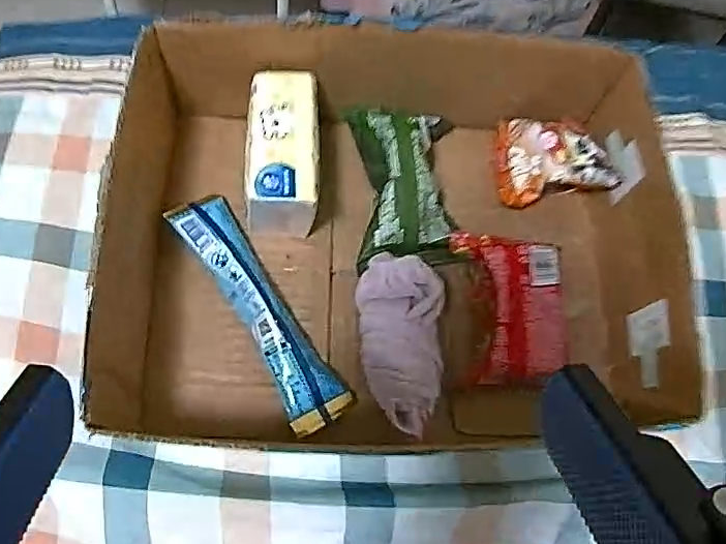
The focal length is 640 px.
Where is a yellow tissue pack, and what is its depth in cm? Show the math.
Location: (284, 151)
Endpoints: (281, 70), (281, 236)
Apparent size = 236 - 70 = 166 px
Real size ~ 11.0 cm
Depth = focal length * real size / apparent size = 640 * 11.0 / 166 = 42.4 cm
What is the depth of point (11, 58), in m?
0.517
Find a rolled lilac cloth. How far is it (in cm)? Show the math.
Location: (403, 325)
Endpoints: (359, 346), (443, 348)
Apparent size = sqrt((443 - 359)**2 + (348 - 346)**2) = 84 px
Real size ~ 5.2 cm
Depth = focal length * real size / apparent size = 640 * 5.2 / 84 = 39.6 cm
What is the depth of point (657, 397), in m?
0.334
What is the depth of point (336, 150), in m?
0.469
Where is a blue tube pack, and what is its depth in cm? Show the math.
Location: (256, 311)
Endpoints: (195, 202), (329, 423)
Apparent size = sqrt((329 - 195)**2 + (423 - 202)**2) = 258 px
Real size ~ 17.0 cm
Depth = focal length * real size / apparent size = 640 * 17.0 / 258 = 42.2 cm
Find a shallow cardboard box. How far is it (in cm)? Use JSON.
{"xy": [666, 213], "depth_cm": 35.2}
